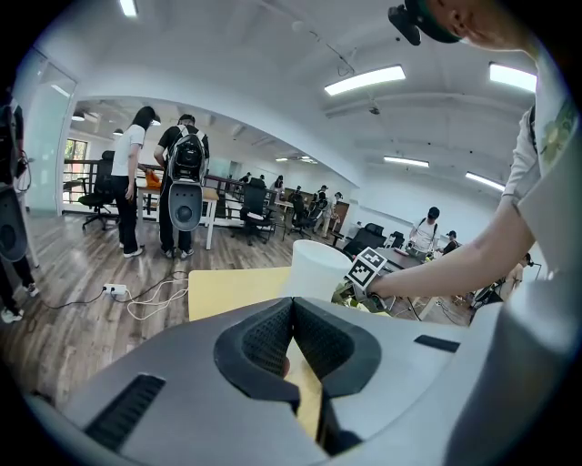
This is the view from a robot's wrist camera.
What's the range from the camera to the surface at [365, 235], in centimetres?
244.1
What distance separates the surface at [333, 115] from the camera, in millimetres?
3182
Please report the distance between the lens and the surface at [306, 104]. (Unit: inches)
115.8
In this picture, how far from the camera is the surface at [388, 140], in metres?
3.355
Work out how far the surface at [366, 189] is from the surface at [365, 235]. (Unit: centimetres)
387.6
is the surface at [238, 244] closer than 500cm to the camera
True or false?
true
